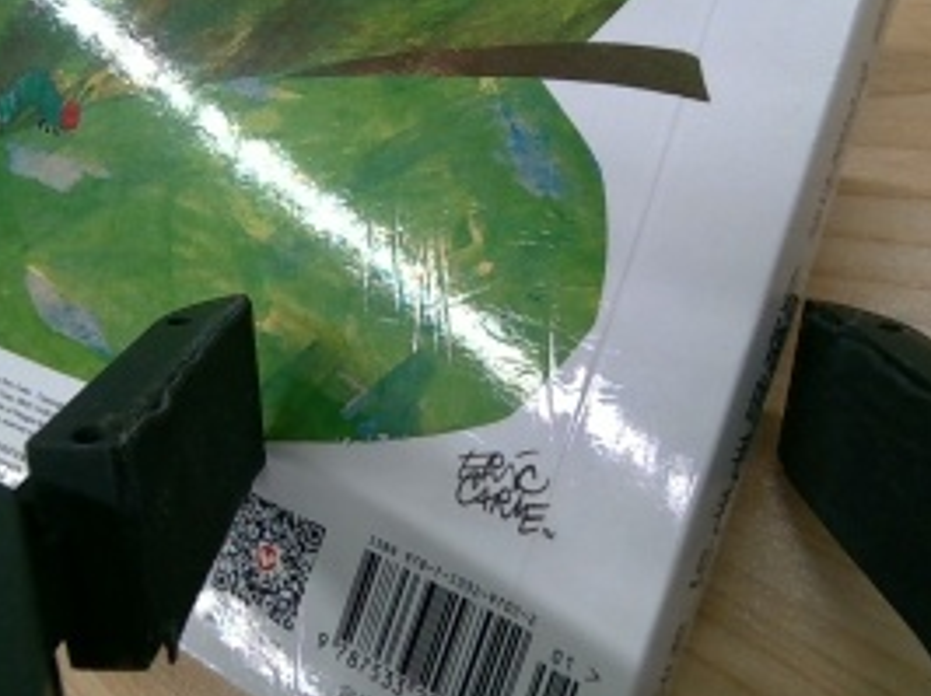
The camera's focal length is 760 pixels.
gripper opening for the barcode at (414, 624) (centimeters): 1
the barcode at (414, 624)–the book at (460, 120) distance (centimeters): 6
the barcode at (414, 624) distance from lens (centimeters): 8
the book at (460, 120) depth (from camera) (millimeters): 91
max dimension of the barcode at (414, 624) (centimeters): 2
